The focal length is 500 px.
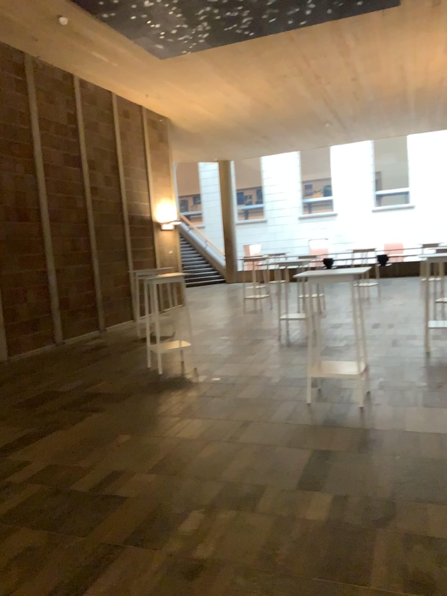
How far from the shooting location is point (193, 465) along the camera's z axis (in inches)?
132

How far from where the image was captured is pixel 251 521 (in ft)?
8.64

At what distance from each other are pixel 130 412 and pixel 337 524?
2.48 meters

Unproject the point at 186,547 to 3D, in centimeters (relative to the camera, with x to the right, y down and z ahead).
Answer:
(-19, 124, 246)

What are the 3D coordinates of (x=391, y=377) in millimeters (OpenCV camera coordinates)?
(1655, 803, 4949)

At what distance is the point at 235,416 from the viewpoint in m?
4.26

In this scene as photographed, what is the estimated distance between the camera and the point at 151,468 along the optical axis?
3373mm

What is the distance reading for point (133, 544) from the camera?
8.25ft

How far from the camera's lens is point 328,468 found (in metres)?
3.18

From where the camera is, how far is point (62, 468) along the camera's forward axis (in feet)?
11.5

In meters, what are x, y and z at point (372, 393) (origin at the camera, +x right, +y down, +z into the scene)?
(1.36, 0.89, 4.58)

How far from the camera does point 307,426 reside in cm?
394

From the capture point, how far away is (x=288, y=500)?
2816mm

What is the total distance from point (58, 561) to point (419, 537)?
1.75 meters
